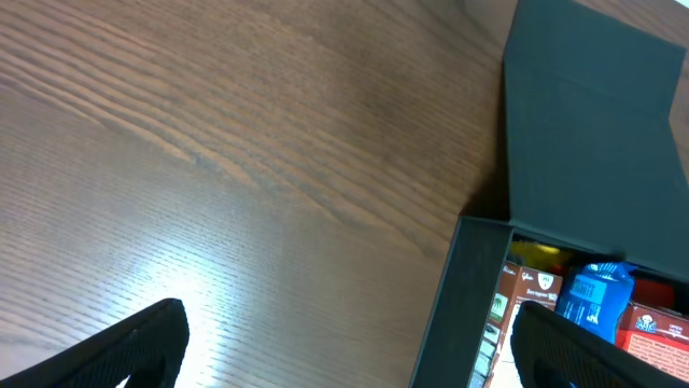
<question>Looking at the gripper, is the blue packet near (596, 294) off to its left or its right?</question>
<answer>right</answer>
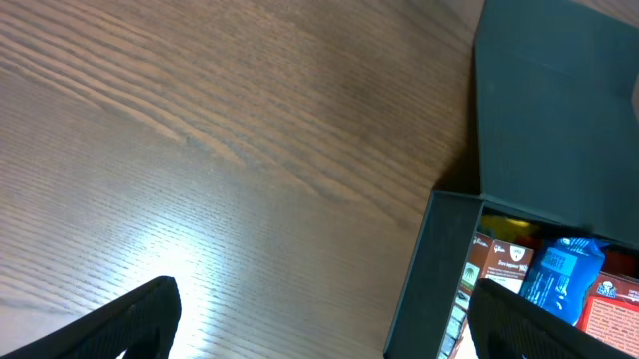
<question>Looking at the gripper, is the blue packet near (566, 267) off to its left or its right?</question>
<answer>right</answer>
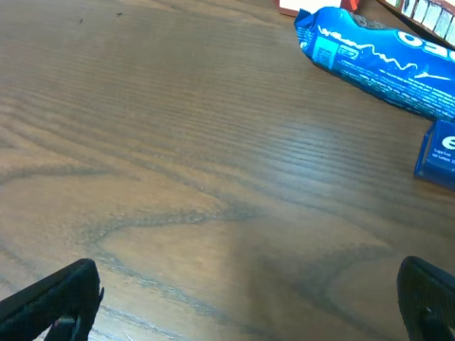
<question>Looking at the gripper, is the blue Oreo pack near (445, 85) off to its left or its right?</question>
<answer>right</answer>
